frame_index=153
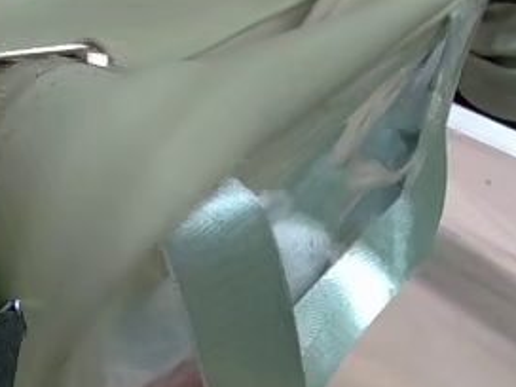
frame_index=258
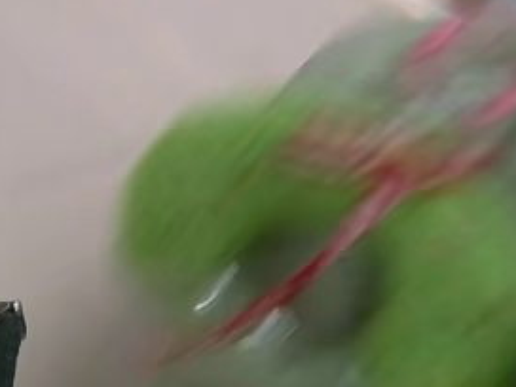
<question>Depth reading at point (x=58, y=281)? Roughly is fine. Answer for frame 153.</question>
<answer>roughly 12 centimetres</answer>
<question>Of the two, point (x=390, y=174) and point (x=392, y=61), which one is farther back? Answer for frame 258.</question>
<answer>point (x=392, y=61)</answer>
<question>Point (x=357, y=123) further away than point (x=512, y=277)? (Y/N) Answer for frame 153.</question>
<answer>N</answer>
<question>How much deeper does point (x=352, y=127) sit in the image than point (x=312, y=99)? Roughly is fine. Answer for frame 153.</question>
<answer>roughly 3 centimetres</answer>
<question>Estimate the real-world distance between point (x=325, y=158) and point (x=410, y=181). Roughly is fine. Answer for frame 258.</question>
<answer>roughly 2 centimetres</answer>
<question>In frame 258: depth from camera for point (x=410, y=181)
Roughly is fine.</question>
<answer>roughly 15 centimetres</answer>
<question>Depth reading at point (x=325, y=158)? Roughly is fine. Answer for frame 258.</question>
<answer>roughly 15 centimetres</answer>
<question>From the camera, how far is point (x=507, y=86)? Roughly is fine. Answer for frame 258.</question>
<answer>roughly 16 centimetres</answer>
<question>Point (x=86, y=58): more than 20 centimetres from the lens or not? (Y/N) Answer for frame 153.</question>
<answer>N</answer>
